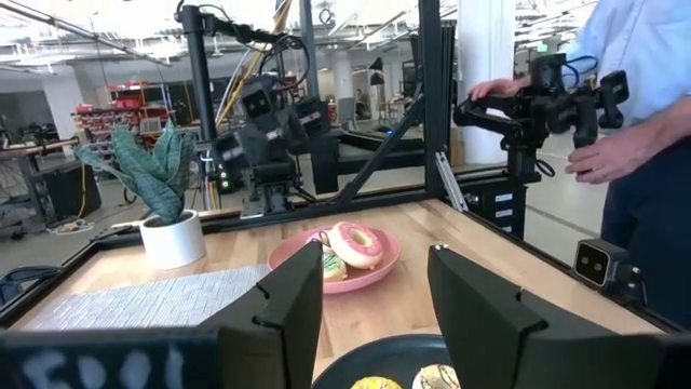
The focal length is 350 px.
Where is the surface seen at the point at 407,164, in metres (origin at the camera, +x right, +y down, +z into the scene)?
(0.152, -0.085, 0.899)

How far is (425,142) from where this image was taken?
0.85 metres

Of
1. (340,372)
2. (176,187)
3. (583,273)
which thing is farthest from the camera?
(176,187)

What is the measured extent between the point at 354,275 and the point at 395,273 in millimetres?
66

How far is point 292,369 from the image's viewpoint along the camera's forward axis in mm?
68

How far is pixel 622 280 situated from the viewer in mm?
402

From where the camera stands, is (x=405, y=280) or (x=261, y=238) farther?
(x=261, y=238)

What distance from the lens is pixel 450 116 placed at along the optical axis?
2.798 feet

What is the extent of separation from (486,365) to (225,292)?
19.70 inches

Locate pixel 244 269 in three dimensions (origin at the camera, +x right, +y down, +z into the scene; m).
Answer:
(-0.172, 0.119, 0.579)

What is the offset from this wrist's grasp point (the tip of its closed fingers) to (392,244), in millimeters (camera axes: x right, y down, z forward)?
(59, 54, 441)

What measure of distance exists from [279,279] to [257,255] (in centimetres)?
57.6

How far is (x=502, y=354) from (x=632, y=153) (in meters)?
0.61

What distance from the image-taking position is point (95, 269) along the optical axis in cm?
63.6

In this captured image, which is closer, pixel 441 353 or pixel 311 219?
pixel 441 353

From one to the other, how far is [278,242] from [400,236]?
9.21 inches

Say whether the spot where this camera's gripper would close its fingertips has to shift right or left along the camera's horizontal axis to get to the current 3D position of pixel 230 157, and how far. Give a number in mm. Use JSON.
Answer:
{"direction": "left", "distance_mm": 205}

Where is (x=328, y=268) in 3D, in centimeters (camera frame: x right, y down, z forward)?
(-2.6, 9.5, 47.2)

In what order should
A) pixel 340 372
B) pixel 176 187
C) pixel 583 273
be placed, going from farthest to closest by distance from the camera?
1. pixel 176 187
2. pixel 583 273
3. pixel 340 372

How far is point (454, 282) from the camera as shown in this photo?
8.8cm

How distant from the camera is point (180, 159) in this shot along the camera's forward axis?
2.003ft

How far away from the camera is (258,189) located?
30.36 inches

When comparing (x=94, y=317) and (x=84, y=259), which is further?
(x=84, y=259)

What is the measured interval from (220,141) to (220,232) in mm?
262

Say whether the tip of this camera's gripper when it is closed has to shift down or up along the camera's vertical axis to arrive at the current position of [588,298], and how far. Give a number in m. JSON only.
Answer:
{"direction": "down", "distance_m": 0.101}

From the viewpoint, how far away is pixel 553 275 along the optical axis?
1.554 feet

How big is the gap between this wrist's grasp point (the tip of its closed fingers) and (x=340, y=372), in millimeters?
237
